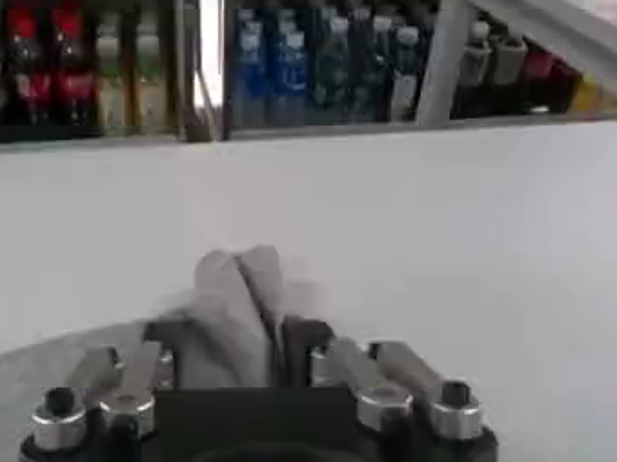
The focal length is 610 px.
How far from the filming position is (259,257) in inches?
8.82

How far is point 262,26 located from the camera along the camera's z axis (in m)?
1.068

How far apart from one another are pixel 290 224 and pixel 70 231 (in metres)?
0.087

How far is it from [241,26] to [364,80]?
25.5 cm

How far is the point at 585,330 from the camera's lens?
22.4cm

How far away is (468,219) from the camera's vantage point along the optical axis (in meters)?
0.262

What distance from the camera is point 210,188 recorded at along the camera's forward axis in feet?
0.834

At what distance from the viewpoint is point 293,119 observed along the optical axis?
1137 millimetres

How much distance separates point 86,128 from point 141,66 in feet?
0.502

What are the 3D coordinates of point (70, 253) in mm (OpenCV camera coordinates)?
(-89, 9, 215)

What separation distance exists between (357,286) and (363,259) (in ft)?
0.049

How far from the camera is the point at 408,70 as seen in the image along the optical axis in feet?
3.647

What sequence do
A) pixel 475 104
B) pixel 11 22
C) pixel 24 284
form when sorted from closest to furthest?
pixel 24 284 < pixel 11 22 < pixel 475 104

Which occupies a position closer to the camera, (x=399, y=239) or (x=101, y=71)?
(x=399, y=239)

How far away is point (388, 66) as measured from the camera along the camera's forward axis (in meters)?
1.123

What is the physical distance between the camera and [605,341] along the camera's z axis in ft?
0.727

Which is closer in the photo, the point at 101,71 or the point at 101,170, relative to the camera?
the point at 101,170

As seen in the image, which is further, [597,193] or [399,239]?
[597,193]

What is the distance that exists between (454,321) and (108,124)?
3.060ft

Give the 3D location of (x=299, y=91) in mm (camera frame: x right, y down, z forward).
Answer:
(-20, -257, 1112)

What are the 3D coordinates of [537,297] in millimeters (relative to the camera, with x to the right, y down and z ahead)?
(82, 24, 233)

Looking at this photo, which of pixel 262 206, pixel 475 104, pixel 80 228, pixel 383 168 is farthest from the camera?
pixel 475 104

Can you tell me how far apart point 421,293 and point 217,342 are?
0.077 metres
